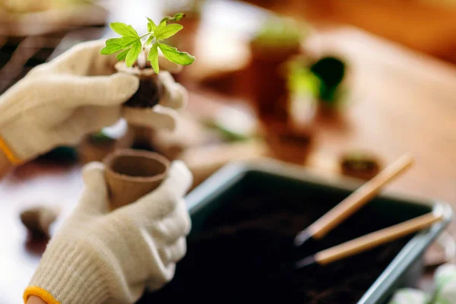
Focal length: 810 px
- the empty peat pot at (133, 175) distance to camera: 78.5 cm
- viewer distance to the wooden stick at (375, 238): 86.4 cm
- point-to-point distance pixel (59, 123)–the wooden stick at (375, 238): 35.3 cm
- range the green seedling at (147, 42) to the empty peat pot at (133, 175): 16.3 cm
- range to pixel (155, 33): 65.9 cm
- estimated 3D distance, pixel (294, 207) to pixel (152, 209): 27.1 cm
